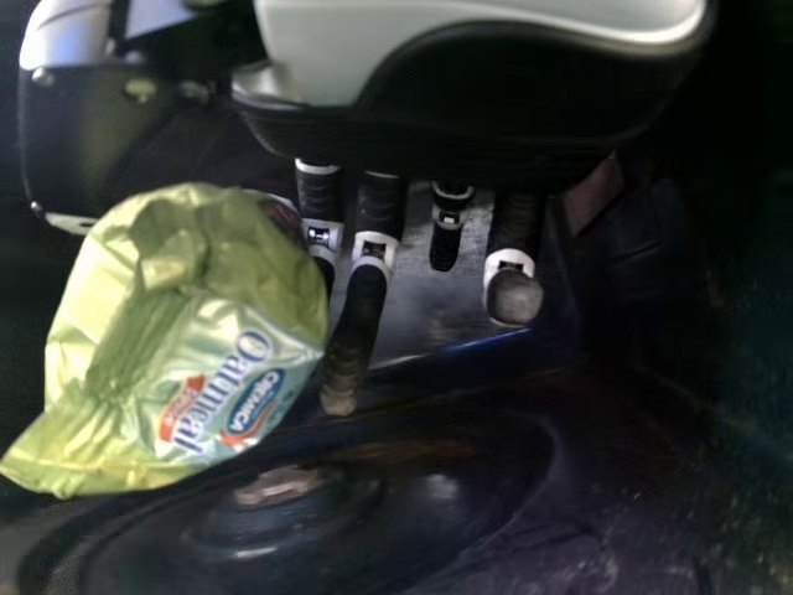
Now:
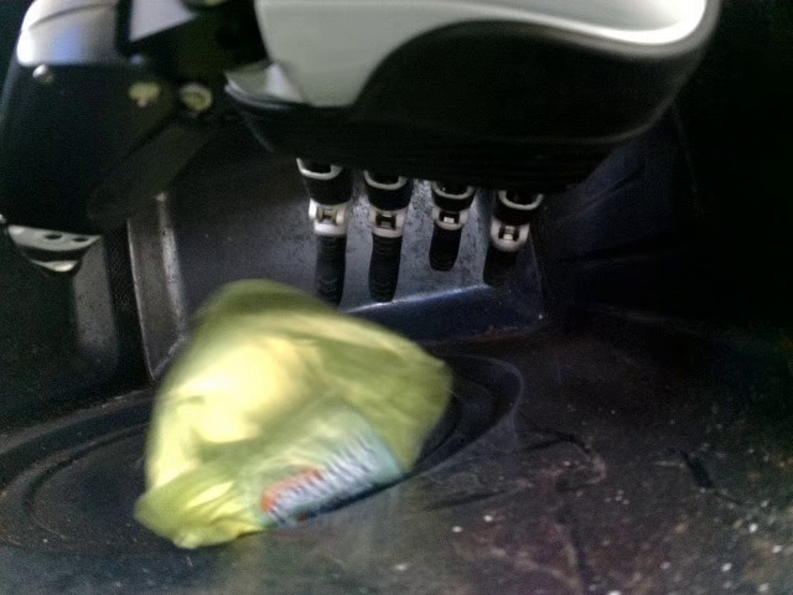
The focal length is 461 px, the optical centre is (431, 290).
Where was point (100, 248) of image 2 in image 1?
hidden
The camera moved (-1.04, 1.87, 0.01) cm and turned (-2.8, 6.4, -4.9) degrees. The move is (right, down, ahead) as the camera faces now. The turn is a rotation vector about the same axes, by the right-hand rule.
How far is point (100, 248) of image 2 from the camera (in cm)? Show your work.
Match in image 1: hidden, so can't triangulate
Depth by eye ~ 28.3 cm
